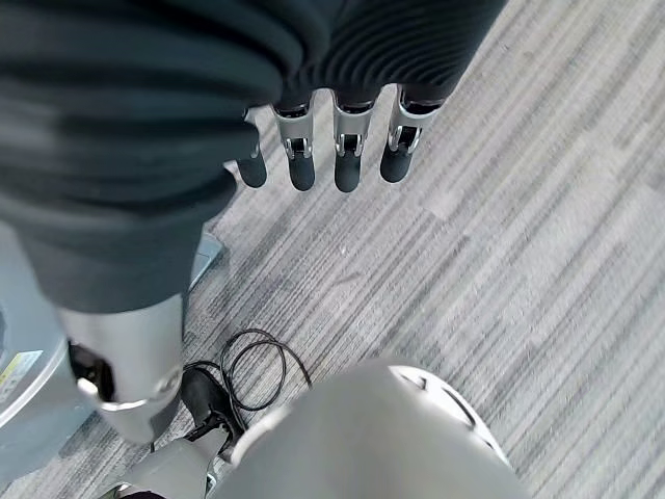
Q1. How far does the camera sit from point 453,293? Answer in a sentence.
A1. The camera is separated from point 453,293 by 54.5 cm.

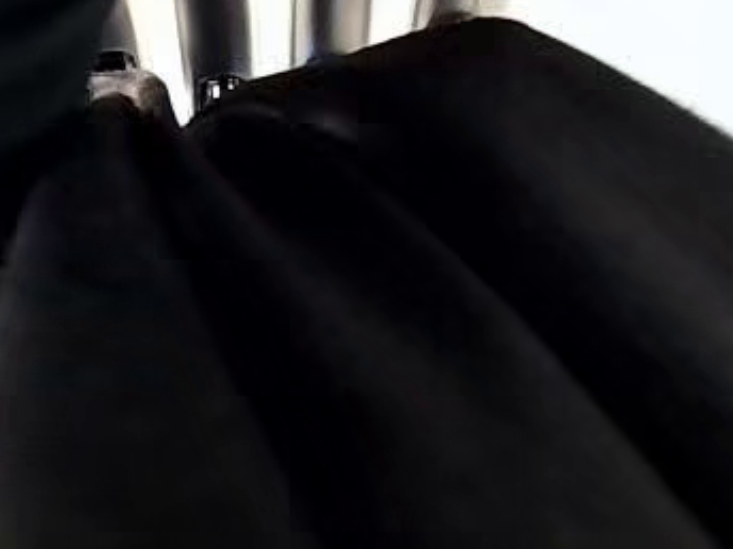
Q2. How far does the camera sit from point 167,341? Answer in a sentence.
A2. The camera is separated from point 167,341 by 5.9 cm.

